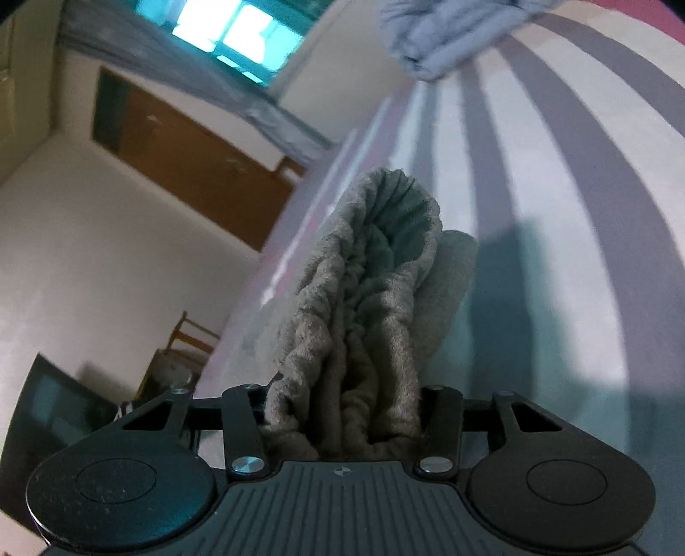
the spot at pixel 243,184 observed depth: 204 centimeters
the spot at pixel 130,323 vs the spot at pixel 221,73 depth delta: 54 centimeters
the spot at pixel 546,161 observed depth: 20 centimeters
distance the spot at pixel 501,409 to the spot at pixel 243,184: 224 centimeters
